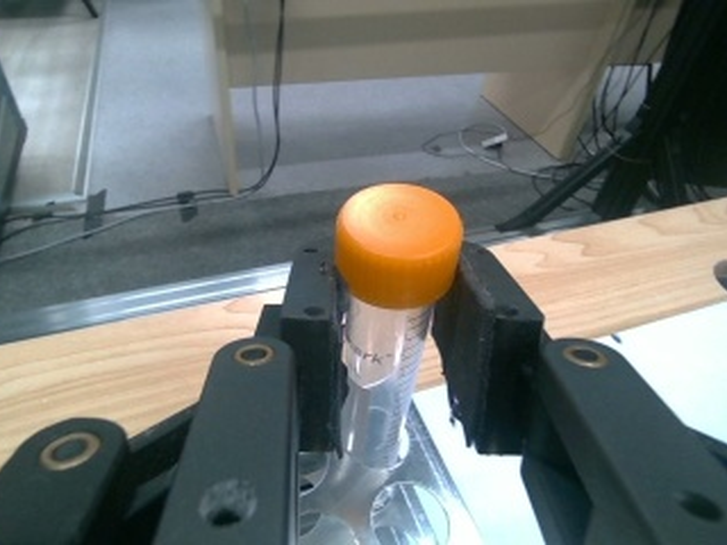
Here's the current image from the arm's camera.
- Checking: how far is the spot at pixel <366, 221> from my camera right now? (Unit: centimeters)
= 9.1
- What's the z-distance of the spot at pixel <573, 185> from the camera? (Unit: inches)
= 54.6
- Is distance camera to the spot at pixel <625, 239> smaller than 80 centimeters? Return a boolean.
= True
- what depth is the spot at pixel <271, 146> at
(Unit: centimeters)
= 156.6
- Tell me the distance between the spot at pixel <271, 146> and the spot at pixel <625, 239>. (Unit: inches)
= 53.0
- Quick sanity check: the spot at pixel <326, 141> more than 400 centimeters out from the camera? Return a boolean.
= False
